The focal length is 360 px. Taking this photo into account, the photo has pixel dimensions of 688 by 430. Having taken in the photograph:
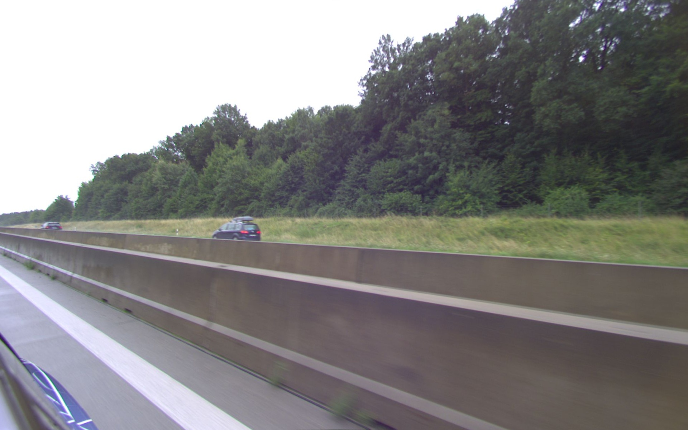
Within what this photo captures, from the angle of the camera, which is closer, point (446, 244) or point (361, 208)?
point (446, 244)

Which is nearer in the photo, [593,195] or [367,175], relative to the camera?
[593,195]

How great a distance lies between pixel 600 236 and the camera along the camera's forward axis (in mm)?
21664

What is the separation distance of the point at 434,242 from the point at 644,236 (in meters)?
12.3

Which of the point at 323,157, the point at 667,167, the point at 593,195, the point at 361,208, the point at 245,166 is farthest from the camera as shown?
the point at 245,166

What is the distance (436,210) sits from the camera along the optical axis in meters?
41.9

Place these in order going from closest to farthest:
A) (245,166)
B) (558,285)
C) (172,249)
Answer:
(558,285)
(172,249)
(245,166)

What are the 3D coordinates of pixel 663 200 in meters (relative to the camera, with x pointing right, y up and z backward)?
(25.58, 1.05, -28.19)

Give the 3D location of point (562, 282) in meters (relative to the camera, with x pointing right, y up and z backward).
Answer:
(2.72, -0.81, -4.35)

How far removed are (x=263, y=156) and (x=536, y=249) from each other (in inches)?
2242

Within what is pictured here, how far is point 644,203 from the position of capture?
2971 centimetres

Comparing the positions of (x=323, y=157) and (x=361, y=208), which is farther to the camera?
(x=323, y=157)

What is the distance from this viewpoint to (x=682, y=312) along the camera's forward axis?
361 centimetres

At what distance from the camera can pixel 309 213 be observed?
5519cm

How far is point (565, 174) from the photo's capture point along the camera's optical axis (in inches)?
1434

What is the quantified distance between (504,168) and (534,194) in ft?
13.9

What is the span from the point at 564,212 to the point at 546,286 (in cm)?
3409

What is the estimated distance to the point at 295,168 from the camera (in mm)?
59597

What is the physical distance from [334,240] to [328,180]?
81.3 feet

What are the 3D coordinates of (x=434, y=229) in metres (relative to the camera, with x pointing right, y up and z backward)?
(7.77, -1.24, -29.01)

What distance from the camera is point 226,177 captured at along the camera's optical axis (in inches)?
2841

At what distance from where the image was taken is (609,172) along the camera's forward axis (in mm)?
34927

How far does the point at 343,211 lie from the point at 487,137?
20.7 metres
